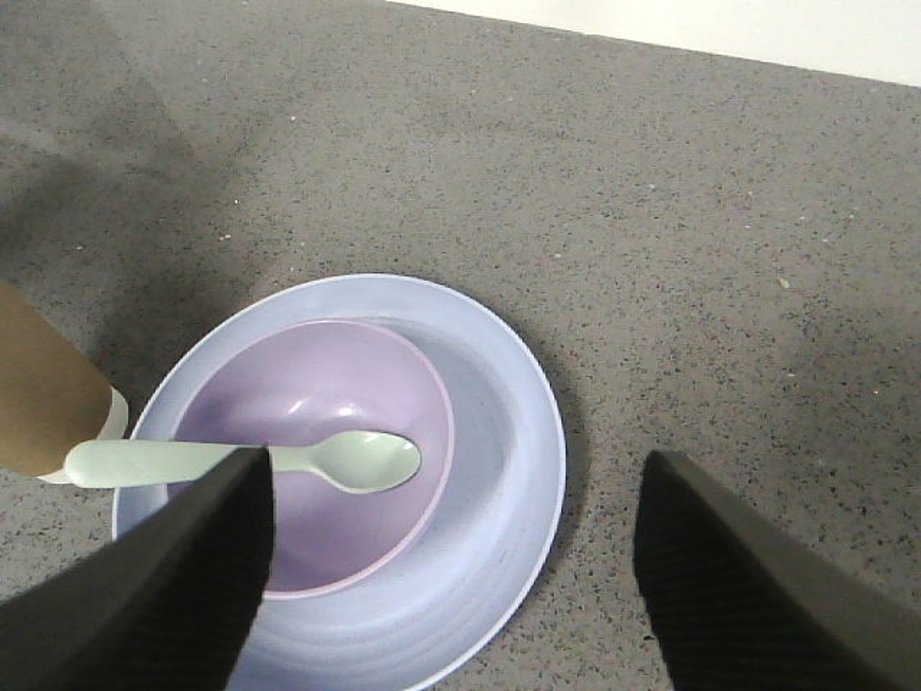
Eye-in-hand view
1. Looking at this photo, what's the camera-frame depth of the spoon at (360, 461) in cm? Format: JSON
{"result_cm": 36}
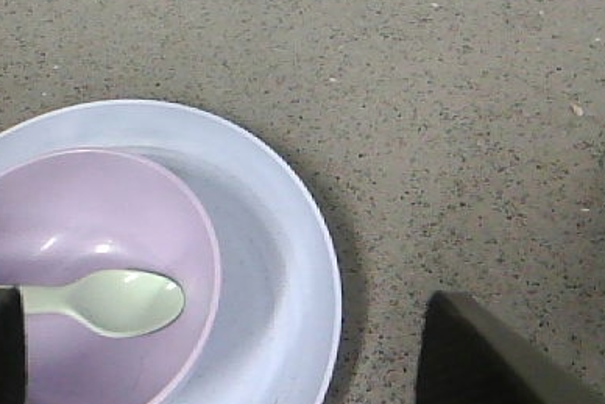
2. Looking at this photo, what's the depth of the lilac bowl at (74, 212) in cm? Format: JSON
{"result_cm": 38}
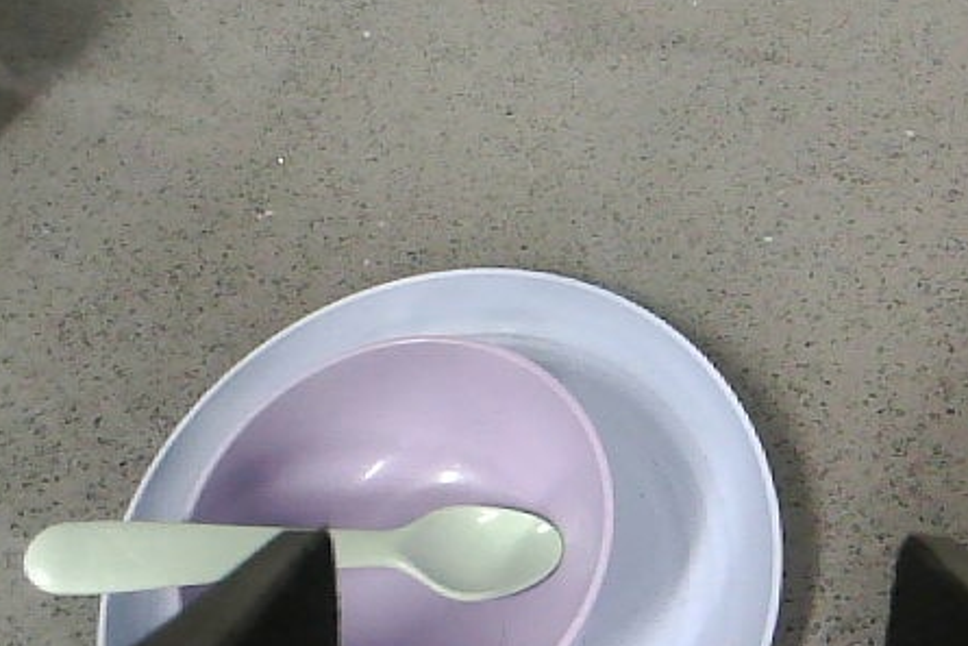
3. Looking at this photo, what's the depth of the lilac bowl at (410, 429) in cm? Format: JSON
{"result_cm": 38}
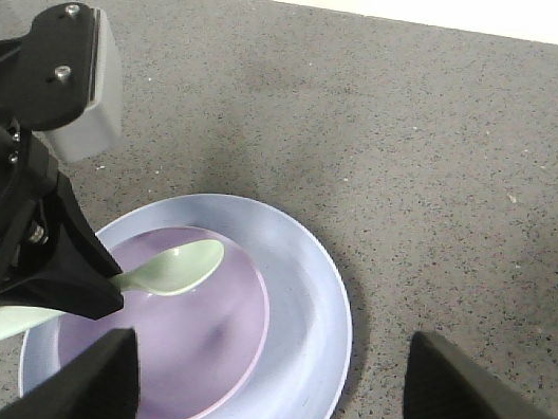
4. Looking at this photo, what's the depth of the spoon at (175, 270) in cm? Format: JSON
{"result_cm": 31}
